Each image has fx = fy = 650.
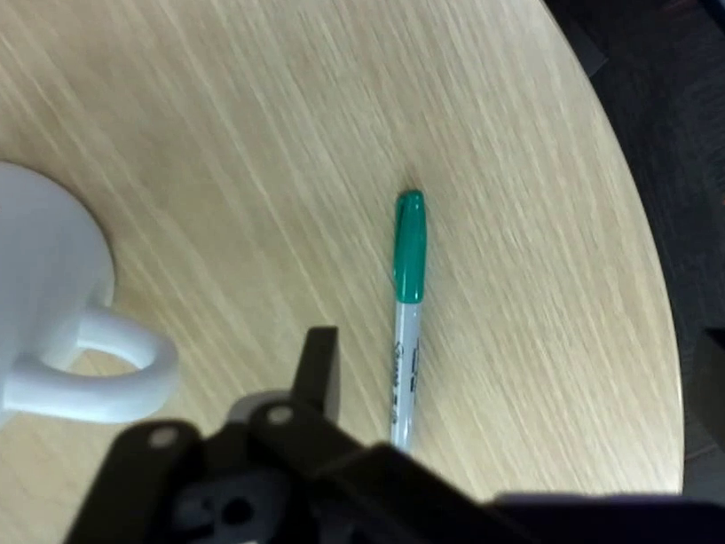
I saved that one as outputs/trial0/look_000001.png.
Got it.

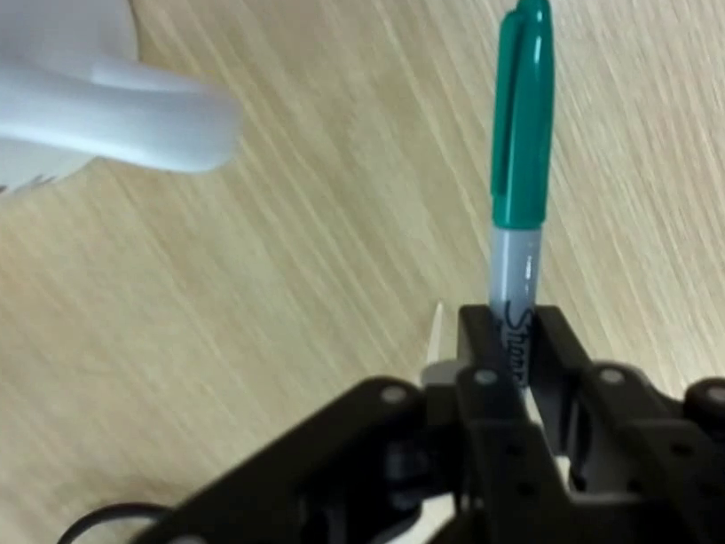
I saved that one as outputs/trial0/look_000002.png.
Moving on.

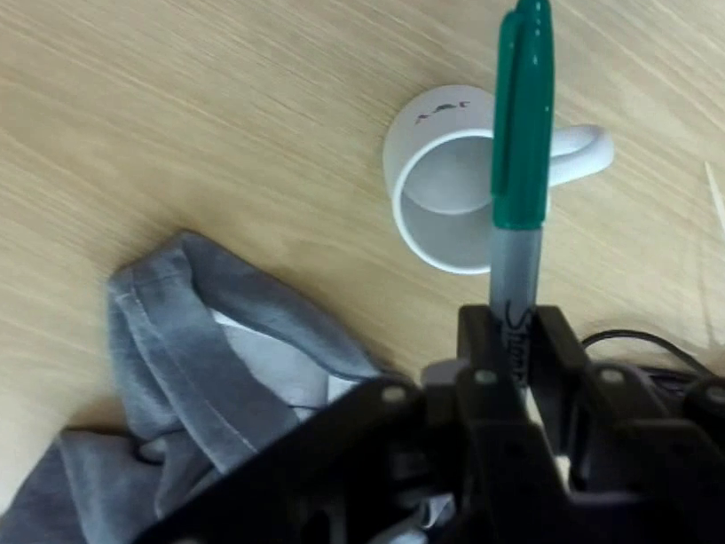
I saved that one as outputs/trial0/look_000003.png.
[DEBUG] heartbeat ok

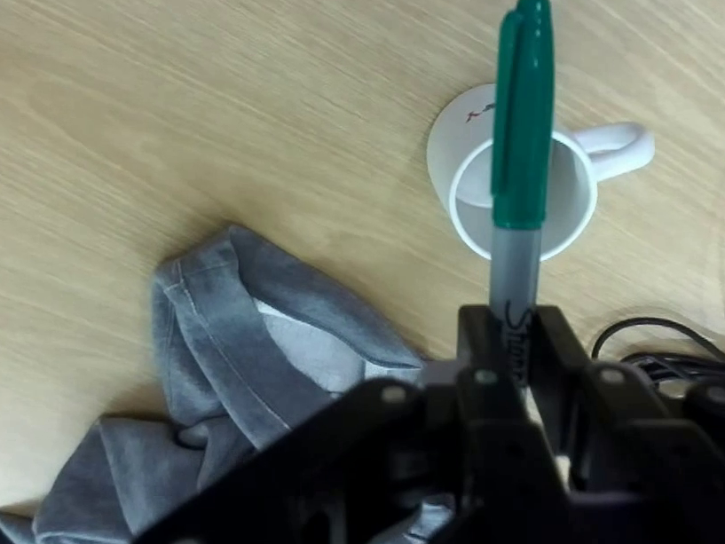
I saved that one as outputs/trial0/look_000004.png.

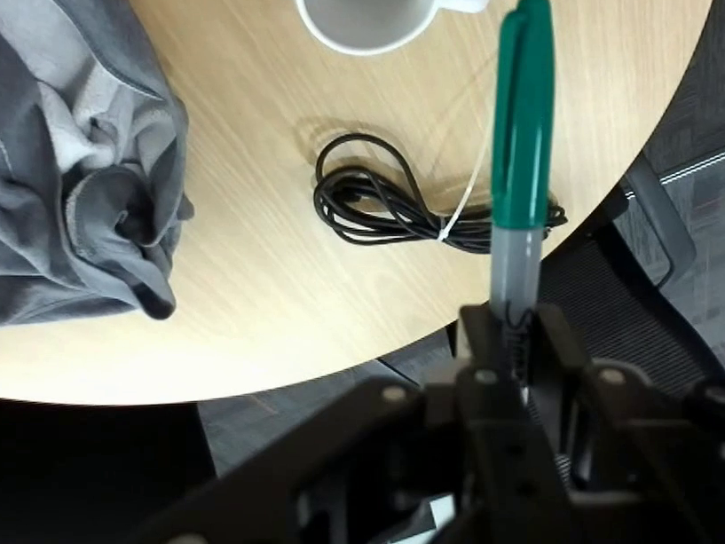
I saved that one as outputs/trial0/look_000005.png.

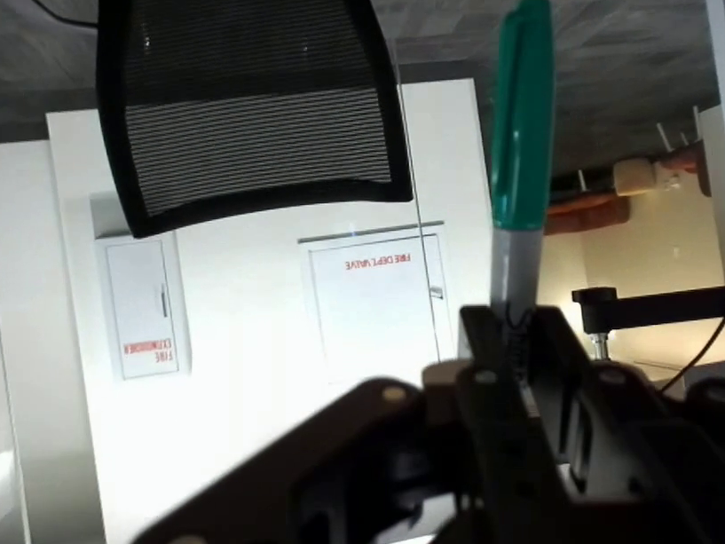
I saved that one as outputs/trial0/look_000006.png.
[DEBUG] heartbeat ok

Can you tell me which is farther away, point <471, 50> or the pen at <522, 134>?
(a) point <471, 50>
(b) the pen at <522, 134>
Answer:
a
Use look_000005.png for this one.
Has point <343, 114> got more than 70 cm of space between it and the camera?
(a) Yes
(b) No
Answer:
b
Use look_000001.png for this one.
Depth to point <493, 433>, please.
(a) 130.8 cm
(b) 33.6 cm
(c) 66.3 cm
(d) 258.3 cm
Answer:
b
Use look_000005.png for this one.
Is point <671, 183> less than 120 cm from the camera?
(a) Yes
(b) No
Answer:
b
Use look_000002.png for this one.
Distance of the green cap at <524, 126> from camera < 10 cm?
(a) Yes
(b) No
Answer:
b
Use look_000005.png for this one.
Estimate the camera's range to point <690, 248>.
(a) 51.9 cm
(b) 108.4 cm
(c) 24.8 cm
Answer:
b
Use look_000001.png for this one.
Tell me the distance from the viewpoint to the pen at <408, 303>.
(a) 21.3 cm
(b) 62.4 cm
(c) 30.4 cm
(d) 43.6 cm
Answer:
c
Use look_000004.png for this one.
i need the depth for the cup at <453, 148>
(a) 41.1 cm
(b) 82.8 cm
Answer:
a
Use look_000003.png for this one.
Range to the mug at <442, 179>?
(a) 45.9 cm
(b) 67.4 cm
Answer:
a
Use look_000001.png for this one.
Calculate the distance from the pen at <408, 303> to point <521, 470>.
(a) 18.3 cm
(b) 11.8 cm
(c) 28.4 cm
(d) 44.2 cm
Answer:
b
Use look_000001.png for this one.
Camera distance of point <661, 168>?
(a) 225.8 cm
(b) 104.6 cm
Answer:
b
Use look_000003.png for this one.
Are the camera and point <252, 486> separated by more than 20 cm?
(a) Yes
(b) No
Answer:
b
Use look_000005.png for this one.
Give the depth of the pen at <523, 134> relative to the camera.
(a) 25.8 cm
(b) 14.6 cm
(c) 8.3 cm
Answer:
b
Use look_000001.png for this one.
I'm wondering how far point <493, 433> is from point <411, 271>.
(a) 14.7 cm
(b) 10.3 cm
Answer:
b
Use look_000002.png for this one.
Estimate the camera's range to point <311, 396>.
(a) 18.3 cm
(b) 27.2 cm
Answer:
b
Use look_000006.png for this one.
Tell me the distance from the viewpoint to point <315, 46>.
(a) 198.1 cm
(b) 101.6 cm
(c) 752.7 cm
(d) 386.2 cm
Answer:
b
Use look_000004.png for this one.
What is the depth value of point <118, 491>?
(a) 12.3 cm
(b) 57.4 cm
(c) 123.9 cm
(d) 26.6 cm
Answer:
b
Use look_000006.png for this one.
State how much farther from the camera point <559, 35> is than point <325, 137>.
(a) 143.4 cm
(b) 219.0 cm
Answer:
b
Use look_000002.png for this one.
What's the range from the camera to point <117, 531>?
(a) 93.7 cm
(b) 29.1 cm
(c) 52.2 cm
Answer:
b
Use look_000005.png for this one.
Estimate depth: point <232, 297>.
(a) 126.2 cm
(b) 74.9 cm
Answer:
b
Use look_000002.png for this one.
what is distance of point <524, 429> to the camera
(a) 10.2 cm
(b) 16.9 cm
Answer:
a
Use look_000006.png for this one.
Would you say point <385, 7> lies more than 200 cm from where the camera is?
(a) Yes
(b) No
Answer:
a
